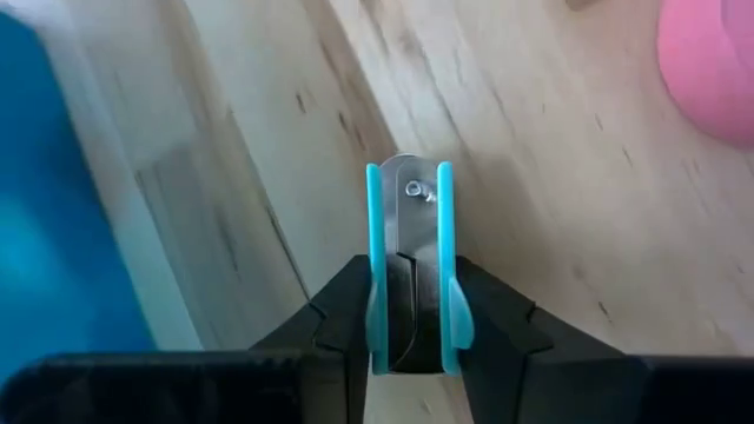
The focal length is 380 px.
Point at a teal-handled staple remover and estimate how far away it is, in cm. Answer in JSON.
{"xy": [420, 323], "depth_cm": 9.5}
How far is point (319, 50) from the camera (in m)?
0.11
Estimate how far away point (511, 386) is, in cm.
6.6
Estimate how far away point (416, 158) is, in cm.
9.8
